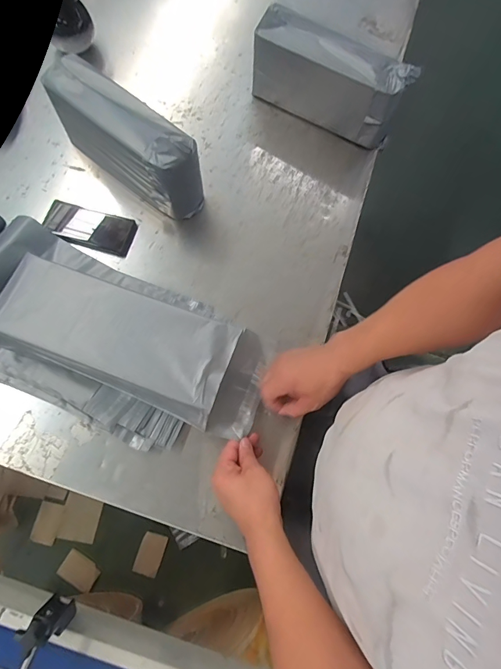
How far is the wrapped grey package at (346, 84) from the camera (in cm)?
77.7
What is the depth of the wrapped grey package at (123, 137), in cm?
70.2
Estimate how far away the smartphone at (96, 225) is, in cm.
71.8
